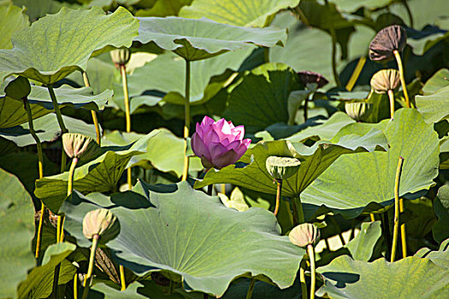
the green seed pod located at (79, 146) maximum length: 9 cm
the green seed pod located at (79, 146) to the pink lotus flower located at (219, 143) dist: 33 cm
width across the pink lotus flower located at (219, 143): 14 cm
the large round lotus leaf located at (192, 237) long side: 54 cm
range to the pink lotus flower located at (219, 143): 177 cm
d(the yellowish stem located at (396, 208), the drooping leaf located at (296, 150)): 30 cm
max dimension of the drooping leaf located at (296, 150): 46 cm
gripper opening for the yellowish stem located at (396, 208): 1 cm
